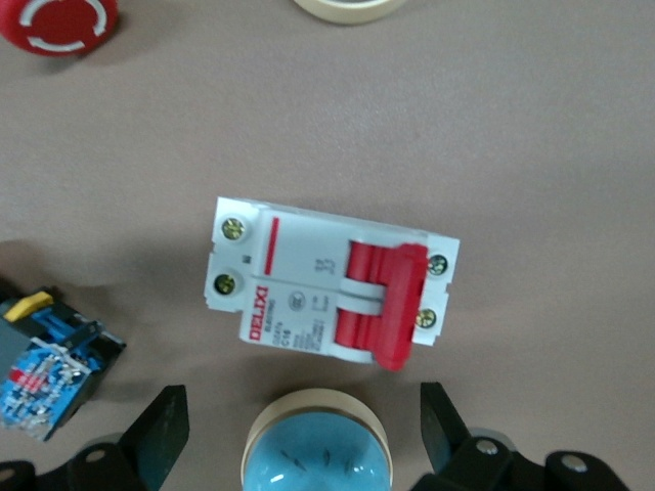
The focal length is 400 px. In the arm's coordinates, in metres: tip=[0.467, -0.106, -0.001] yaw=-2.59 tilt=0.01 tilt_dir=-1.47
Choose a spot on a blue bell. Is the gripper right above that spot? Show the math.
Blue bell: pixel (316, 455)
Going straight down, the gripper lands at: (304, 381)
Offset right in the image ~ 0.006 m
Offset up in the image ~ -0.014 m
Image right, in the arm's axes = (cos(yaw), sin(yaw)) = (cos(-2.59), sin(-2.59)) = (-0.852, -0.524)
Image up, in the arm's axes = (-sin(yaw), cos(yaw)) = (0.524, -0.852)
Move = offset right * image right + offset up * image up = 0.006 * (-0.852, -0.524) + (-0.014) * (0.524, -0.852) = (-0.012, 0.009) m
Target = tip + move = (0.467, -0.106) + (-0.012, 0.009) = (0.455, -0.097) m
Length of the move = sqrt((-0.012)**2 + 0.009**2) = 0.015 m
Lined up (within 0.02 m)? 0.015 < 0.02, so yes
